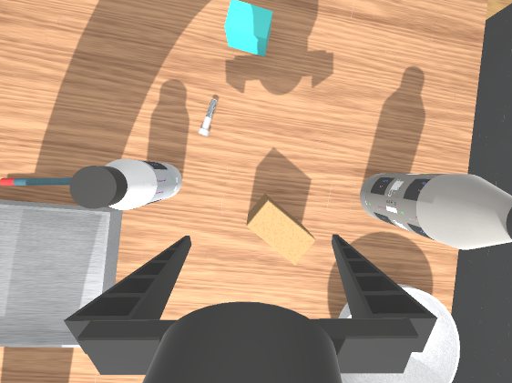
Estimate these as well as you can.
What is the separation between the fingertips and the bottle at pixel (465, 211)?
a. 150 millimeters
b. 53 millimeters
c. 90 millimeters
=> a. 150 millimeters
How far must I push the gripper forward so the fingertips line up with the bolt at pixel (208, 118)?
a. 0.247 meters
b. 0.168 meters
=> b. 0.168 meters
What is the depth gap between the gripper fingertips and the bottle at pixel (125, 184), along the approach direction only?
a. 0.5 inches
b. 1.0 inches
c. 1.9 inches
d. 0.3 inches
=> c. 1.9 inches
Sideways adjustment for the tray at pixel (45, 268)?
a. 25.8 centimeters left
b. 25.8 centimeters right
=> a. 25.8 centimeters left
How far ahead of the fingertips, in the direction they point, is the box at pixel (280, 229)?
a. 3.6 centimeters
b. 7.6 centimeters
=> b. 7.6 centimeters
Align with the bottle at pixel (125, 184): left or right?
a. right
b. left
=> b. left
